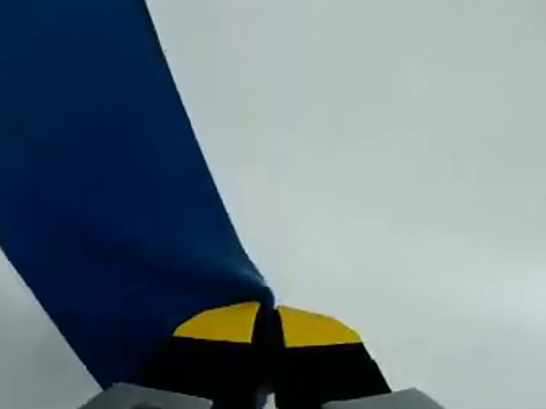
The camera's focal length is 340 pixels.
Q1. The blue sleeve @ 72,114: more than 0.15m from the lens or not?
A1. no

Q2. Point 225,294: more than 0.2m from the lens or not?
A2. no

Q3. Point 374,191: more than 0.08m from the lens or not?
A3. yes

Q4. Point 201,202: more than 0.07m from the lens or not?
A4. yes

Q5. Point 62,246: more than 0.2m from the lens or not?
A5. no

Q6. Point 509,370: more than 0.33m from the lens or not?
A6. no

